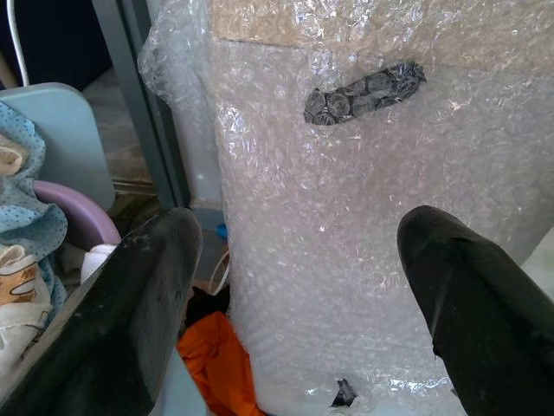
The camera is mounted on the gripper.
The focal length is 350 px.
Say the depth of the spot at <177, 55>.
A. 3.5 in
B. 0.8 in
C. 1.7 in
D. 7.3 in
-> D. 7.3 in
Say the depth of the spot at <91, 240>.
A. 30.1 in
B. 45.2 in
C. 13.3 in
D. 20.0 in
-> C. 13.3 in
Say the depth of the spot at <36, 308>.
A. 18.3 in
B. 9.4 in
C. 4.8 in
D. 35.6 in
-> B. 9.4 in
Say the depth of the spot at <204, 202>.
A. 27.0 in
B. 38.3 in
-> B. 38.3 in
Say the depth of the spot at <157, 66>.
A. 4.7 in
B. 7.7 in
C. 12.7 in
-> B. 7.7 in
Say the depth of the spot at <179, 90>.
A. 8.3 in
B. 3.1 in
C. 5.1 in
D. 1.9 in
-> A. 8.3 in
